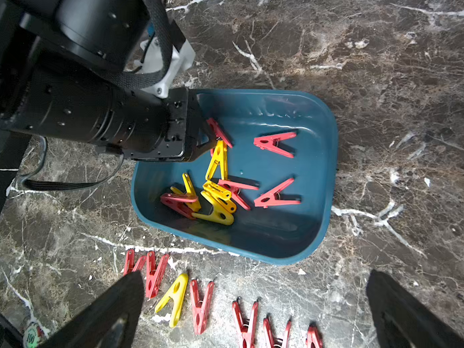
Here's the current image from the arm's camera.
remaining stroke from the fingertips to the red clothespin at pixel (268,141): 8 in.
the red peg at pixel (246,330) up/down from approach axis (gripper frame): 8 in down.
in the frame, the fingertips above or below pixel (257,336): Above.
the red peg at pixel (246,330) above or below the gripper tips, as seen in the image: Below.
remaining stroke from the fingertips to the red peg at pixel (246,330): 3 in.
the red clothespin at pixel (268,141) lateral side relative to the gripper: Right.
